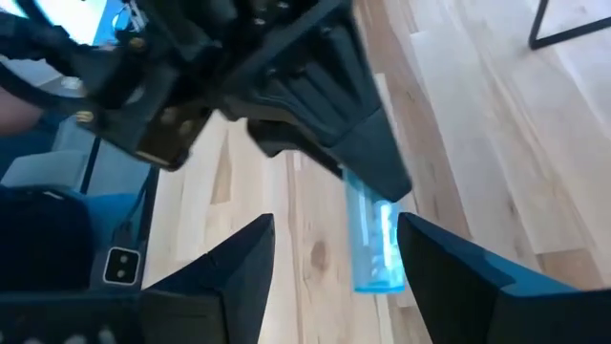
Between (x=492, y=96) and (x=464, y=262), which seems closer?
(x=464, y=262)

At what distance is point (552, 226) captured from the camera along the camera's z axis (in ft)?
0.88

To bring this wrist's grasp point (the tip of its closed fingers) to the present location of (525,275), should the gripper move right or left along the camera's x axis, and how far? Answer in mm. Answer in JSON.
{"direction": "right", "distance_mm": 33}

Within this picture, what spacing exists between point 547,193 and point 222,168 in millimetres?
374

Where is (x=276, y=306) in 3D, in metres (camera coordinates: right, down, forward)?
(-0.038, 0.142, 0.326)

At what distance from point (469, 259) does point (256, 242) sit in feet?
0.17

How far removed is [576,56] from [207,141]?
18.27 inches

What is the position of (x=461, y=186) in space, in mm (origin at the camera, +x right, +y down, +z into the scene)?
(150, 15, 309)

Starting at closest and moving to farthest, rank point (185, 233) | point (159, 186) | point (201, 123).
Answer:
point (201, 123) < point (185, 233) < point (159, 186)

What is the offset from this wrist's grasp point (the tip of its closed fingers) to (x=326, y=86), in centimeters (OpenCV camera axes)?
(-0.5, -5.2, 1.1)

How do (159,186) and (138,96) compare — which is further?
(159,186)

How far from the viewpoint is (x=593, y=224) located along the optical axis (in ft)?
0.85

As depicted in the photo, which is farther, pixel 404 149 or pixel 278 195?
pixel 278 195

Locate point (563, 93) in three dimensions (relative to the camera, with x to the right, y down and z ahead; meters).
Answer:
(0.255, -0.080, 0.309)

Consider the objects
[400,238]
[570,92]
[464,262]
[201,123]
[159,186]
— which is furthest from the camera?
[159,186]

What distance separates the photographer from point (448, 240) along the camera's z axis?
0.08m

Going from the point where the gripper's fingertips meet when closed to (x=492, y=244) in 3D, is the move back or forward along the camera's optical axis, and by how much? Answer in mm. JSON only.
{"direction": "forward", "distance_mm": 170}

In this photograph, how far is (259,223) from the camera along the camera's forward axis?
0.10 meters

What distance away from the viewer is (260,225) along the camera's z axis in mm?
95

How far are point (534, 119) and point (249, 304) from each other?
34.6 cm

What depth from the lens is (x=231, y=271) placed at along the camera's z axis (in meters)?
0.07

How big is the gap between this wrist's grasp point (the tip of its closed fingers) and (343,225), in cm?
23.2

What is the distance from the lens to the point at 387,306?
289 mm

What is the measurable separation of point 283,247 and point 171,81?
10.39 inches

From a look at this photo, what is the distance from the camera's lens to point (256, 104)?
0.381 feet

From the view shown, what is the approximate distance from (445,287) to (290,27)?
0.322 ft

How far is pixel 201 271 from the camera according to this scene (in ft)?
0.21
